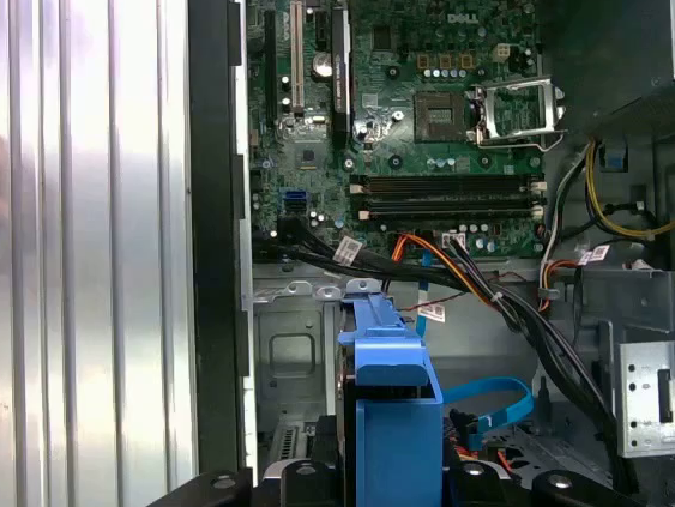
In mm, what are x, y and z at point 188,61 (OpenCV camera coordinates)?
(-72, -93, 231)

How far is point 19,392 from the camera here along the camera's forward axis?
15.42 inches

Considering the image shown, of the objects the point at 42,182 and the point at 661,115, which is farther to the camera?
the point at 42,182

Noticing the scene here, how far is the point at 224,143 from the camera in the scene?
0.749 feet

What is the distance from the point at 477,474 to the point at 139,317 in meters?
0.347

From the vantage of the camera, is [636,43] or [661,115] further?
[661,115]

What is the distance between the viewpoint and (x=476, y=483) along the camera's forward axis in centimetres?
10.7

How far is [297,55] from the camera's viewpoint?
377 mm

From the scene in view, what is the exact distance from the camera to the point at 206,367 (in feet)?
0.738

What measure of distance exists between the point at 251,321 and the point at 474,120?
0.869ft

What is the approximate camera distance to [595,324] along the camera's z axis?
0.324 metres

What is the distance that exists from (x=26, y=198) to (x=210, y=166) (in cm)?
25.9

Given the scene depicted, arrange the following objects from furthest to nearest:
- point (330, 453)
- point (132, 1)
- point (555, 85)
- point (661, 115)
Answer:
point (132, 1) → point (555, 85) → point (661, 115) → point (330, 453)

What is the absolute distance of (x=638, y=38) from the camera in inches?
11.12

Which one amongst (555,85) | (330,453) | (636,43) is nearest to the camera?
(330,453)

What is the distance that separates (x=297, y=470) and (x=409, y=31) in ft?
1.227

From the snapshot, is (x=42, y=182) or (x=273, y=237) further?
(x=42, y=182)

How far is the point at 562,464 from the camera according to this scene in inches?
12.73

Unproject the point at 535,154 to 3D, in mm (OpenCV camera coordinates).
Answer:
(166, -83, 393)

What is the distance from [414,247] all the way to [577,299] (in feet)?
0.394

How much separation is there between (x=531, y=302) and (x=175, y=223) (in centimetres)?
30.6

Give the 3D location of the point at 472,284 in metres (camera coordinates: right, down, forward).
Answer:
(0.096, 0.022, 0.333)

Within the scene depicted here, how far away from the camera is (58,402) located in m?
0.393
